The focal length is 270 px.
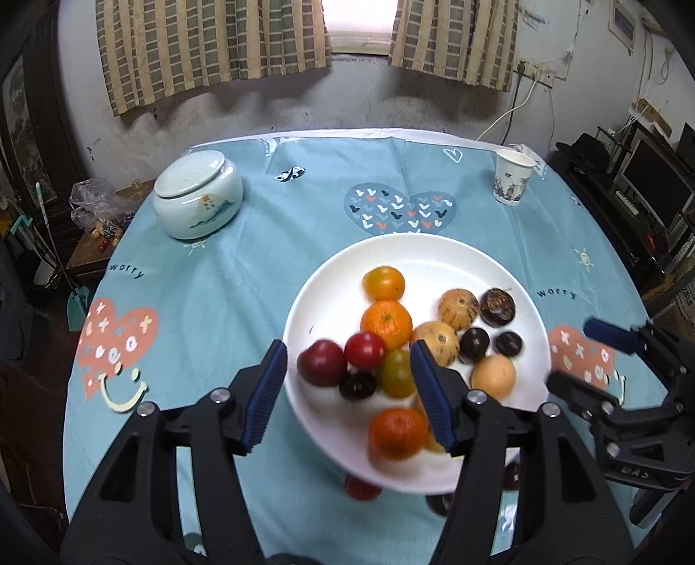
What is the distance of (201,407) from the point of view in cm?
6.6

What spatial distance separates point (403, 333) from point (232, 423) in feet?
0.557

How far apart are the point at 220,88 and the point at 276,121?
0.270m

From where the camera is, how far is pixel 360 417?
0.655 ft

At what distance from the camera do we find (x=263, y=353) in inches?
9.16

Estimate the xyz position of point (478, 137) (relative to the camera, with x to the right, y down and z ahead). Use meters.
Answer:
(0.564, -0.592, 0.936)

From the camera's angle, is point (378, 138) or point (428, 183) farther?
point (378, 138)

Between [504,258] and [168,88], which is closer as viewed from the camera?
[504,258]

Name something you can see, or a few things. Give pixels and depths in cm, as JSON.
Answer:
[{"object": "blue tablecloth", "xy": [217, 283], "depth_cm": 27.8}, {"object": "white plate", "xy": [435, 252], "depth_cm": 28.5}, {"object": "paper cup", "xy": [513, 176], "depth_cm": 34.6}, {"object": "lidded pale ceramic jar", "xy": [198, 194], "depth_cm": 27.9}]

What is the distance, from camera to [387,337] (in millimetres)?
212

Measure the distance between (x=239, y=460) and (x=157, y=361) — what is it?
0.437 ft

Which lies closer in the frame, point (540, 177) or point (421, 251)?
point (421, 251)

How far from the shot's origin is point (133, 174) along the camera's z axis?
35.34 inches

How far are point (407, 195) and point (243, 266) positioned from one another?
254mm

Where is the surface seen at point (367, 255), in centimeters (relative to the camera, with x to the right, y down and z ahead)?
(2.1, -2.2, 27.8)

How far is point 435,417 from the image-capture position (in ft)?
0.260

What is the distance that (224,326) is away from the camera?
24.8 centimetres

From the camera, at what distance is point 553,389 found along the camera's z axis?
0.115 metres
